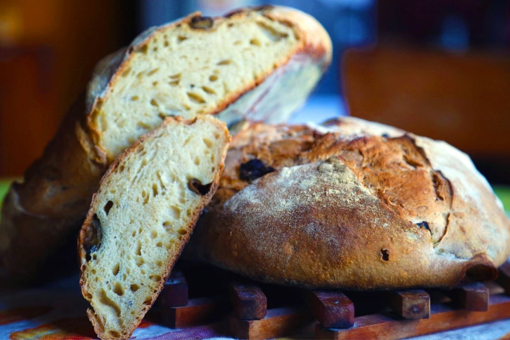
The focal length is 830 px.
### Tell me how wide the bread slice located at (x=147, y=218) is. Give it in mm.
61 millimetres

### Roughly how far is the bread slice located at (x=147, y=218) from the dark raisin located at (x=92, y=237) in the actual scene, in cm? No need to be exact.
4 centimetres

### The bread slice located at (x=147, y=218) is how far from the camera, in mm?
491 millimetres

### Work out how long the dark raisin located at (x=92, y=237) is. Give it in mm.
27 millimetres

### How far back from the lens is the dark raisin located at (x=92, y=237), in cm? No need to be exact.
50 centimetres

